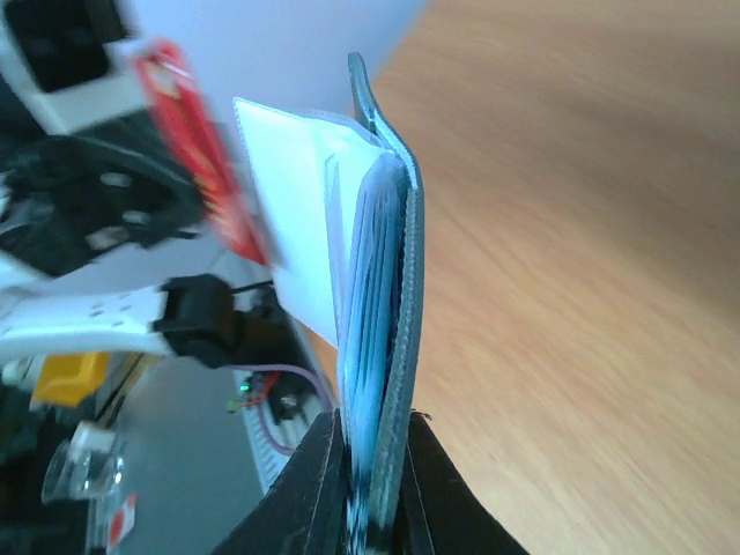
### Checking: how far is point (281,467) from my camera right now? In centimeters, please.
48.5 centimeters.

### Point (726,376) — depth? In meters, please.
0.250 meters.

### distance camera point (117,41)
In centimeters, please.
22.6 centimeters.

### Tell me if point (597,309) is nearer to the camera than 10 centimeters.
No.

